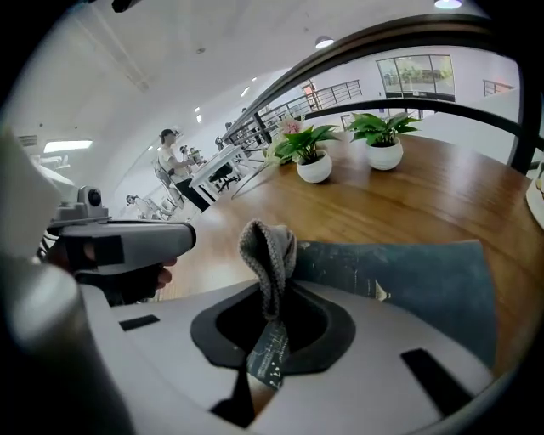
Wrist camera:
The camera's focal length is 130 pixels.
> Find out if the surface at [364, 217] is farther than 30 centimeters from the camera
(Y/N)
N
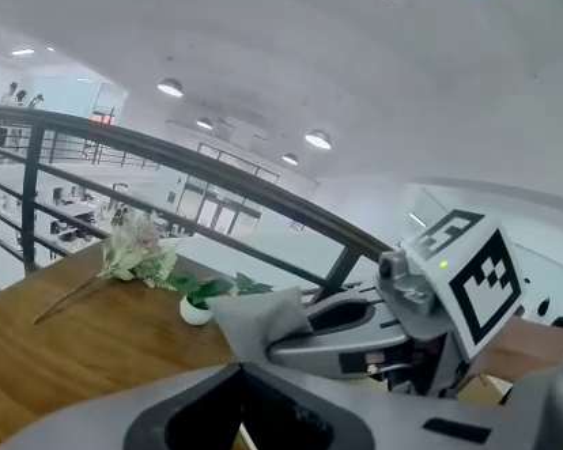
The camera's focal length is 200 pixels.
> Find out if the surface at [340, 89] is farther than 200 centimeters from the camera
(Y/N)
Y
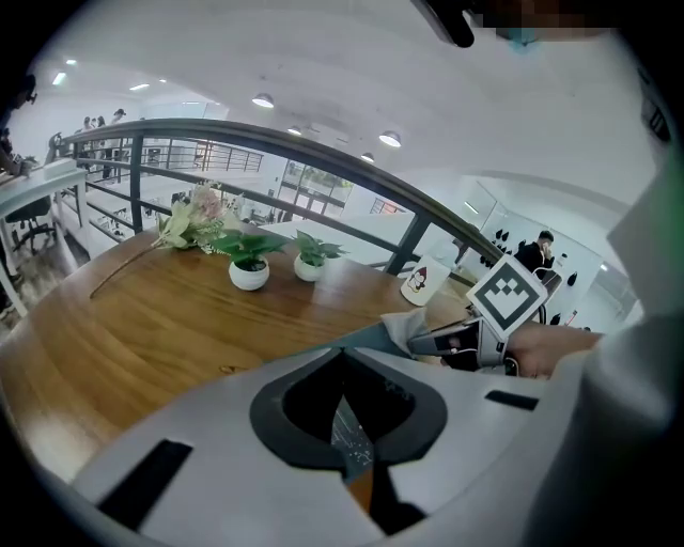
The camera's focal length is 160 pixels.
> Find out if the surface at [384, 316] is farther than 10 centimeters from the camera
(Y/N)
Y
